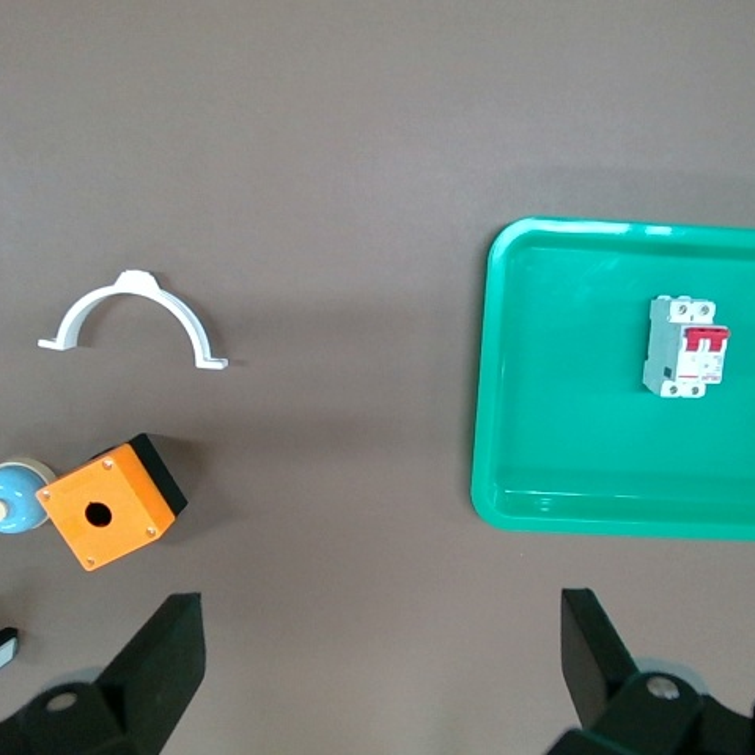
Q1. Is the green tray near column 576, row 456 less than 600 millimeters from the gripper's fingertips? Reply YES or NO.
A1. YES

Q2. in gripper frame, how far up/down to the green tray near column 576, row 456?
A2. down 52 millimeters

